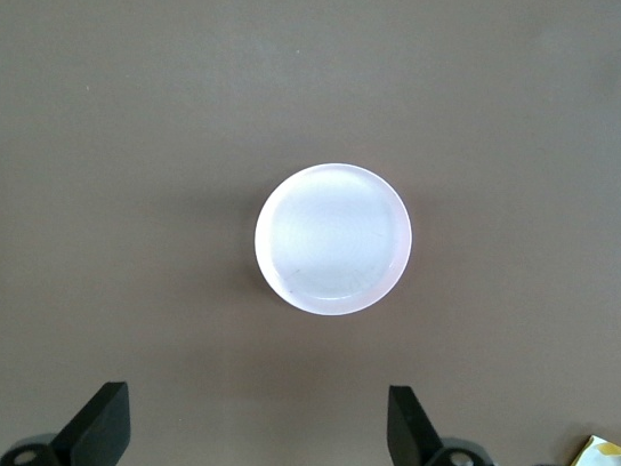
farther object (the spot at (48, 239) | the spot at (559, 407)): The spot at (559, 407)
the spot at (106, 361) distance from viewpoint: 56 cm
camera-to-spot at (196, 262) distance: 54 cm
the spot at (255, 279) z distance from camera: 55 cm
